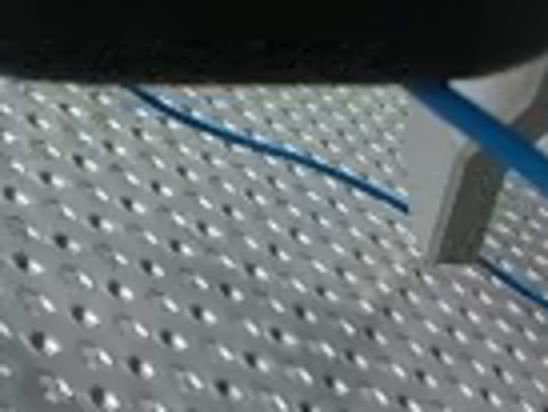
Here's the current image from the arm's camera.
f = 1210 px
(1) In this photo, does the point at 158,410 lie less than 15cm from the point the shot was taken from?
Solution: No
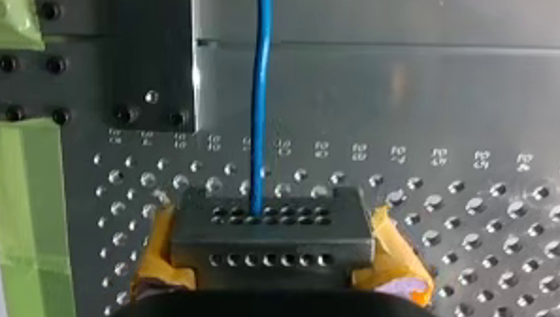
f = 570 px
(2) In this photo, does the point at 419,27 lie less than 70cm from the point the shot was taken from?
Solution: Yes
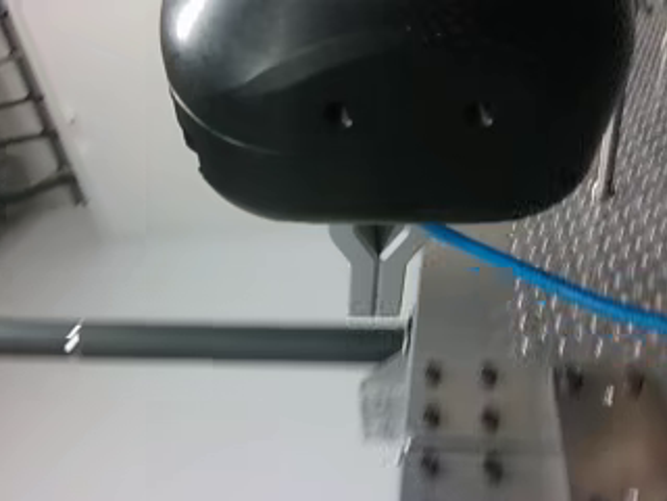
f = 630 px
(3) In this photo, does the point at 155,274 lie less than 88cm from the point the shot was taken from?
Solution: No
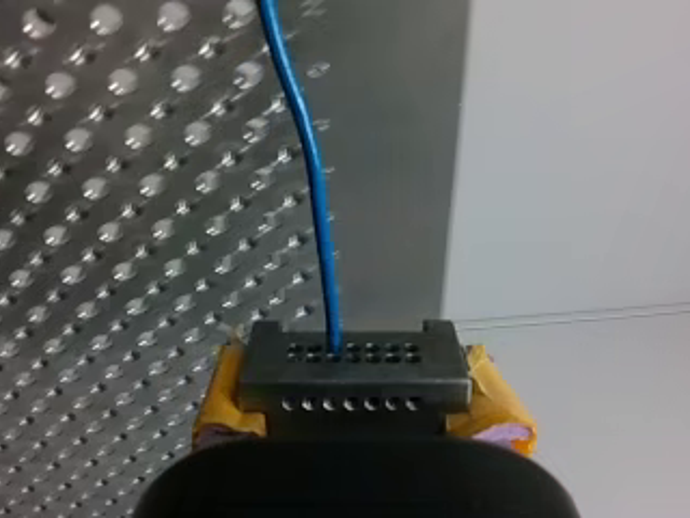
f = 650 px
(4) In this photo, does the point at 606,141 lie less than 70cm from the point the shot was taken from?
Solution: Yes
